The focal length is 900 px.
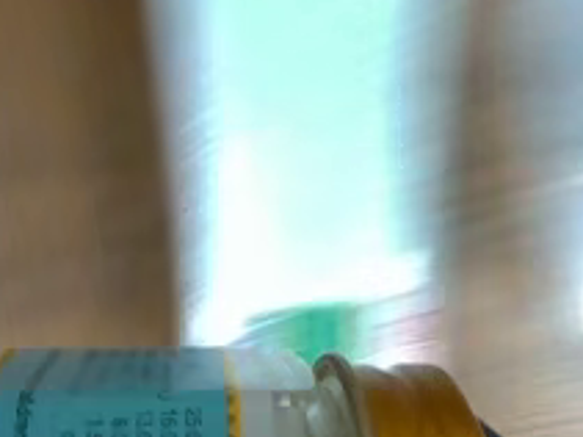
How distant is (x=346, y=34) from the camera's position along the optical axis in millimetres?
205

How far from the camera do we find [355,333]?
0.24 meters

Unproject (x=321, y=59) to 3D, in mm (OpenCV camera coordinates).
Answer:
(6, -37, 207)

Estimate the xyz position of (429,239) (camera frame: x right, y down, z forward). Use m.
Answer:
(0.034, 0.005, 0.233)

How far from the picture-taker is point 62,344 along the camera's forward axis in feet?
0.75

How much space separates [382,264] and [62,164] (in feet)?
0.28

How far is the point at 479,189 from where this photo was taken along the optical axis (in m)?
0.23

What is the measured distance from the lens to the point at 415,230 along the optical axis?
0.23 metres

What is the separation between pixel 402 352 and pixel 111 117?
3.97 inches

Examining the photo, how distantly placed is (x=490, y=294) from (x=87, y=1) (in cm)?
12.8

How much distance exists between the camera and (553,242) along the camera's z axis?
23.9 cm

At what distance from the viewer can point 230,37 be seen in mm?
201

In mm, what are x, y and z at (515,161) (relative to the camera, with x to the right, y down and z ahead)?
(54, -14, 227)

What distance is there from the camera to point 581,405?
0.27m

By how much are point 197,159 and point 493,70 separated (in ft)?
0.24

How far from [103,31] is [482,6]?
87 millimetres

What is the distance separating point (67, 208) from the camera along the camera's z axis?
0.21m
